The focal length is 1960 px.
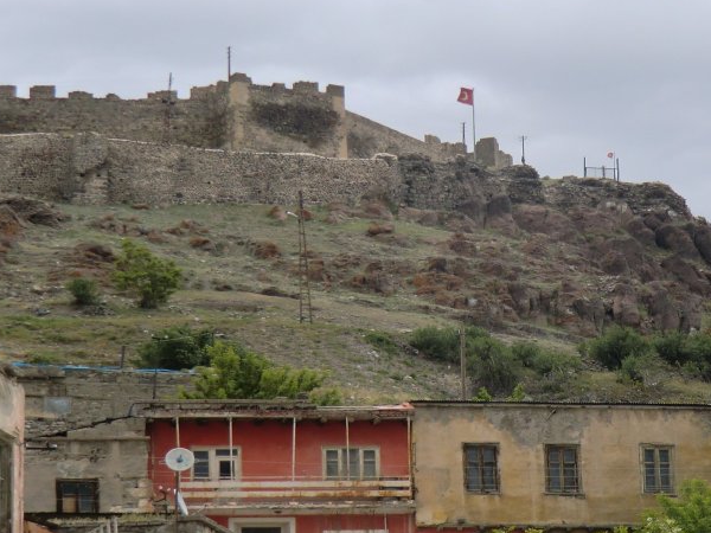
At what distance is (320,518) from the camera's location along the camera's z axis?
1763 inches

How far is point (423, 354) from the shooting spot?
245 ft

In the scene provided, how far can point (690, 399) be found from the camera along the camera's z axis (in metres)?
71.9

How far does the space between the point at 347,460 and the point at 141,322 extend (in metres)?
28.0

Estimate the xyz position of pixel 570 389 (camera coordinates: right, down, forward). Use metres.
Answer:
(7.97, 4.56, 72.49)

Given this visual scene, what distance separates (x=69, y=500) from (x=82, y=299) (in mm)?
32398

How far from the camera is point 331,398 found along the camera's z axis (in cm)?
5003

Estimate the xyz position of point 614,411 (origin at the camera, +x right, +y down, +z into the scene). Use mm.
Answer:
(6166, 3463, 46489)

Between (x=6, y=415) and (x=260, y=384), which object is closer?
(x=6, y=415)

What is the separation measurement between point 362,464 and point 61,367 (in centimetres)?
909

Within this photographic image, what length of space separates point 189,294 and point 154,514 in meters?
49.4

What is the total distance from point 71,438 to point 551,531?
11.2 metres

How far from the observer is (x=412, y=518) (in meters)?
45.2

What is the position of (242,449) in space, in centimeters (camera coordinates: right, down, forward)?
(-259, 420, 4528)

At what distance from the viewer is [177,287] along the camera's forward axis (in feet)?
259

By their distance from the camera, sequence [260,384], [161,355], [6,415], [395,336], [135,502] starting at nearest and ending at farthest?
[6,415] < [135,502] < [260,384] < [161,355] < [395,336]

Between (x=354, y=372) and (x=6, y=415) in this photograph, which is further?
(x=354, y=372)

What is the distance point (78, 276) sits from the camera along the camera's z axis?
262 ft

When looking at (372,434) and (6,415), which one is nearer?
(6,415)

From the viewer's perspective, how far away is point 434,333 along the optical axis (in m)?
75.8

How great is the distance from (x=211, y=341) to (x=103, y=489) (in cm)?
2240

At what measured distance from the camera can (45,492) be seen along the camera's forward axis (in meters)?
43.4

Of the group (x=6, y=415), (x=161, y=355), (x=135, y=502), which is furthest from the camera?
(x=161, y=355)
